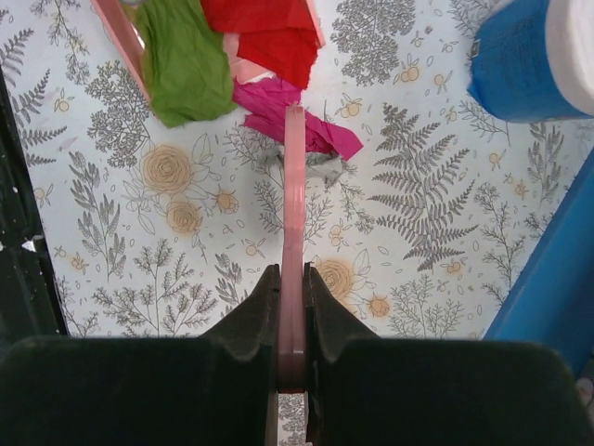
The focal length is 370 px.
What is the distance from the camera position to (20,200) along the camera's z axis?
0.973 feet

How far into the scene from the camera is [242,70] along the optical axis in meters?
0.29

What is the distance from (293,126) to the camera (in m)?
0.17

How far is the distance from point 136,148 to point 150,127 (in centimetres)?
2.0

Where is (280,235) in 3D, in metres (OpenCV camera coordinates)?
(-0.015, 0.007, 0.324)

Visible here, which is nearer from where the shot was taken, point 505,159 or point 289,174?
point 289,174

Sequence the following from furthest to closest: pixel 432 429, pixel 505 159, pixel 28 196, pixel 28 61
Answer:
pixel 505 159, pixel 28 196, pixel 28 61, pixel 432 429

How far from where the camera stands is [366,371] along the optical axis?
0.108ft

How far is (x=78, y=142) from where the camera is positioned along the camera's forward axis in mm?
290

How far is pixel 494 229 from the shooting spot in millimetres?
347

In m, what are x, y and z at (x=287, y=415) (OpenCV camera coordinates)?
(-0.010, 0.187, 0.359)

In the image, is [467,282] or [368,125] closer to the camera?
[368,125]

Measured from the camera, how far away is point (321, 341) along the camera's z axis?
7.4cm

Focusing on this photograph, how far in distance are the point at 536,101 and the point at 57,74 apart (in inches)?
14.34

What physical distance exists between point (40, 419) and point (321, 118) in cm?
30.1

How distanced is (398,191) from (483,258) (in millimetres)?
111

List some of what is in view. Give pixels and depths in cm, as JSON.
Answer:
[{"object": "green scrap", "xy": [187, 60], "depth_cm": 26.8}, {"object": "red scrap", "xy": [264, 32], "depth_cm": 27.7}, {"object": "magenta scrap", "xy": [320, 130], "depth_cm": 30.6}]

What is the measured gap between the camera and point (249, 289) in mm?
330
